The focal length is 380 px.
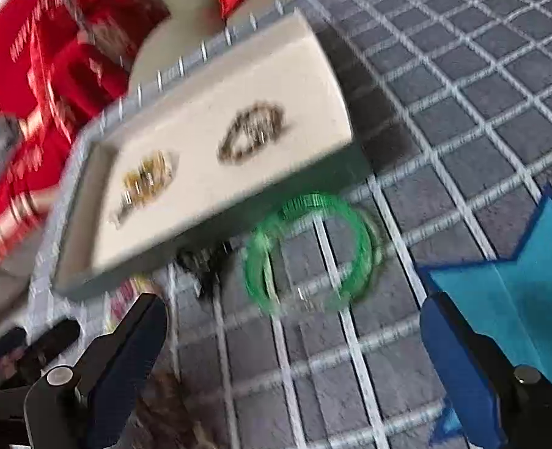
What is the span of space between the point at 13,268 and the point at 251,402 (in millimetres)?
1529

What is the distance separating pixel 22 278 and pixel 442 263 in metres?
1.673

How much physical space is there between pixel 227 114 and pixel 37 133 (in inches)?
46.15

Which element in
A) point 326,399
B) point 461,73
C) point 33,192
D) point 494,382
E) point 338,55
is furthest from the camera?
point 33,192

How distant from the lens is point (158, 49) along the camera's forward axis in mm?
781

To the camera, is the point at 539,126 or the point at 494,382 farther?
the point at 539,126

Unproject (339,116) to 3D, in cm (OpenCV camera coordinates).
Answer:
(4.6, -7.8, 26.2)

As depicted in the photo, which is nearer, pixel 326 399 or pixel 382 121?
pixel 326 399

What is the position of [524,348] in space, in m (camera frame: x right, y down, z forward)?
(0.108, 0.057, 0.133)

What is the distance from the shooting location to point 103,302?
303 millimetres

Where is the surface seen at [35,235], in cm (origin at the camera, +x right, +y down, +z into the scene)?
(-87.8, 5.5, 117.0)

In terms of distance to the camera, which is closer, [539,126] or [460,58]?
[539,126]

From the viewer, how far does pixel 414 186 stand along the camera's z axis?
20.4cm

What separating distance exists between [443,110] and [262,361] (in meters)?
0.189

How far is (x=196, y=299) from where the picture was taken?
0.814 ft

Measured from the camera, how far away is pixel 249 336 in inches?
8.34

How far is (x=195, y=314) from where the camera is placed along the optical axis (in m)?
0.242

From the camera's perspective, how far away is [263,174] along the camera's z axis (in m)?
0.271

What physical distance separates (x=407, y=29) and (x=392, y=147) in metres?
0.135

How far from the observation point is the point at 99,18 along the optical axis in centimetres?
106.9

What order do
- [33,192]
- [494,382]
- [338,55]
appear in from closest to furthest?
[494,382], [338,55], [33,192]

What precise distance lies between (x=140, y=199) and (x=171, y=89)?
13.5cm

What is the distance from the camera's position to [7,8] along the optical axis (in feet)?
3.653
